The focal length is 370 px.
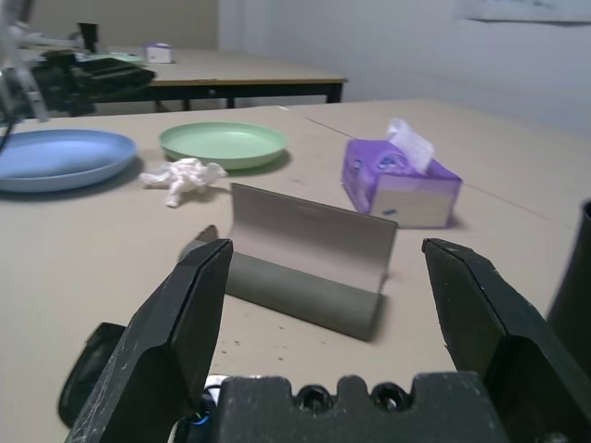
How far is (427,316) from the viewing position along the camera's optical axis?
0.279 m

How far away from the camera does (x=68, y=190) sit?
0.399 meters

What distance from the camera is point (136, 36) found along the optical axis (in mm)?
2163

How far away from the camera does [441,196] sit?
38.6 centimetres

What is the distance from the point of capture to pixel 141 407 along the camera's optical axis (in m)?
0.073

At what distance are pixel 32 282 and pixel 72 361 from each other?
0.092 m

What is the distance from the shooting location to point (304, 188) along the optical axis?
0.471 m

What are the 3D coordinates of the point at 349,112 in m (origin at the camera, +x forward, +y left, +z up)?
(0.924, -0.136, 0.276)

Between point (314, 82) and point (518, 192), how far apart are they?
1.097m

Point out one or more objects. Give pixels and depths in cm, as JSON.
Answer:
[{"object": "case", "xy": [308, 258], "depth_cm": 33.0}]

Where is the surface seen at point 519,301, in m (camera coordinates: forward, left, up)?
(0.086, -0.053, -0.019)

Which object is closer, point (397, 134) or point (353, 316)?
point (353, 316)

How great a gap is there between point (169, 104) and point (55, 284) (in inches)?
46.32

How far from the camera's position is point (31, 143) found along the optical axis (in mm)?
491

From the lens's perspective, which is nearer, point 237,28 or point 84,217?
point 84,217

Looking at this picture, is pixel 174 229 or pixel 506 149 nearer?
pixel 174 229

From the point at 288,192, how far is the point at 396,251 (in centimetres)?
16.0

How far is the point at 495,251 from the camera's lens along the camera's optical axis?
0.376 metres
